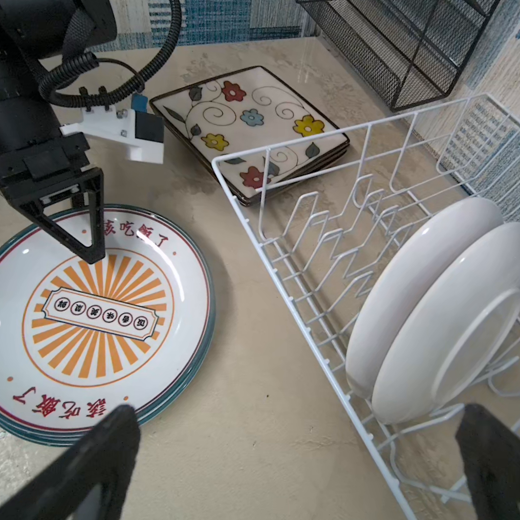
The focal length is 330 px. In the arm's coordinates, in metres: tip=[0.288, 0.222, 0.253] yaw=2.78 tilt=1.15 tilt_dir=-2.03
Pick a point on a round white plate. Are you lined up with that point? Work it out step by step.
Round white plate: at (468, 218)
Spot straight below the gripper: (238, 491)
Error right in the image ~ 0.137 m
Error up in the image ~ 0.148 m
Image right, in the arm's axes = (cos(yaw), sin(yaw)) = (cos(2.78), sin(2.78)) = (-0.935, 0.354)
Image up, in the arm's axes = (-sin(yaw), cos(yaw)) = (-0.354, -0.935)
Move = error right * image right + error up * image up = 0.137 * (-0.935, 0.354) + 0.148 * (-0.354, -0.935) = (-0.180, -0.090) m
Goal = tip + move = (0.288, 0.222) + (-0.180, -0.090) = (0.108, 0.132) m
Length of the move = sqrt((-0.180)**2 + (-0.090)**2) = 0.201 m
Lined up (within 0.02 m)? 0.201 >= 0.02, so no
